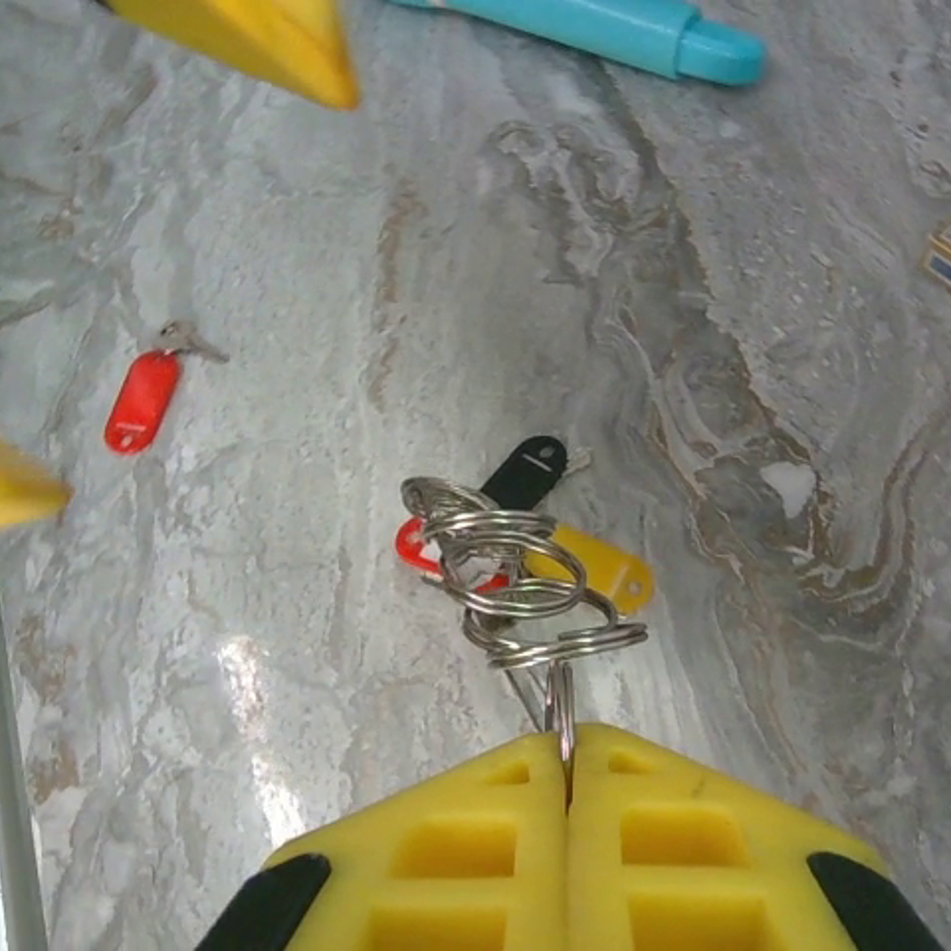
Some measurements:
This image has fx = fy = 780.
In real life, the red tag at (153,375) is about 5 cm long.
Seen from the camera, the red tag at (153,375) lies at a depth of 33 cm.
